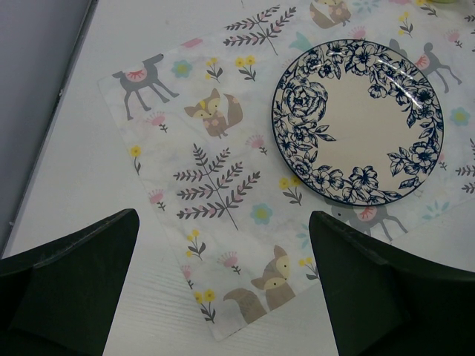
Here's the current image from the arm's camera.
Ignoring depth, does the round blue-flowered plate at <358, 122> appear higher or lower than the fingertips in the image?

Higher

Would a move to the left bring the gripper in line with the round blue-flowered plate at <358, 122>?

No

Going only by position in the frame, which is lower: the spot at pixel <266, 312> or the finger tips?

The spot at pixel <266, 312>

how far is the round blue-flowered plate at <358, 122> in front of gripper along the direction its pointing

21.3 centimetres

